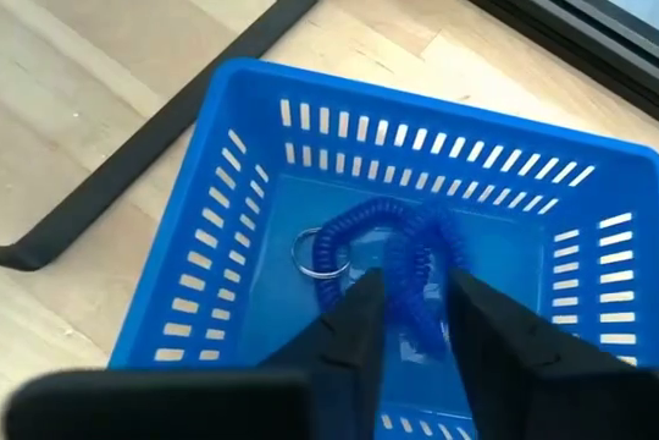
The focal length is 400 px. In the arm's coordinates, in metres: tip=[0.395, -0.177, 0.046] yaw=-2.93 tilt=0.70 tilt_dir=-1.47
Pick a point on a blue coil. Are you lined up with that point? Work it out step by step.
Blue coil: at (403, 264)
Spot straight below the gripper: (398, 307)
Error right in the picture ≈ 0.003 m
Error up in the picture ≈ 0.017 m
Picture right, in the arm's axes = (cos(yaw), sin(yaw)) = (cos(-2.93), sin(-2.93)) = (-0.978, -0.210)
Picture up, in the arm's axes = (-sin(yaw), cos(yaw)) = (0.210, -0.978)
Move = error right × picture right + error up × picture up = 0.003 × (-0.978, -0.210) + 0.017 × (0.210, -0.978) = (0.001, -0.017) m
Goal = tip + move = (0.395, -0.177) + (0.001, -0.017) = (0.396, -0.194) m
Length of the move = √(0.001² + (-0.017)²) = 0.017 m
Lined up (within 0.02 m)? 0.017 < 0.02, so yes
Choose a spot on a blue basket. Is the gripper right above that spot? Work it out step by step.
Blue basket: at (238, 183)
Spot straight below the gripper: (398, 307)
Error right in the picture ≈ -0.059 m
Error up in the picture ≈ 0.038 m
Picture right, in the arm's axes = (cos(yaw), sin(yaw)) = (cos(-2.93), sin(-2.93)) = (-0.978, -0.210)
Picture up, in the arm's axes = (-sin(yaw), cos(yaw)) = (0.210, -0.978)
Move = error right × picture right + error up × picture up = -0.059 × (-0.978, -0.210) + 0.038 × (0.210, -0.978) = (0.066, -0.025) m
Goal = tip + move = (0.395, -0.177) + (0.066, -0.025) = (0.461, -0.202) m
Length of the move = √(0.066² + (-0.025)²) = 0.071 m
Lined up (within 0.02 m)? 0.071 ≥ 0.02, so no
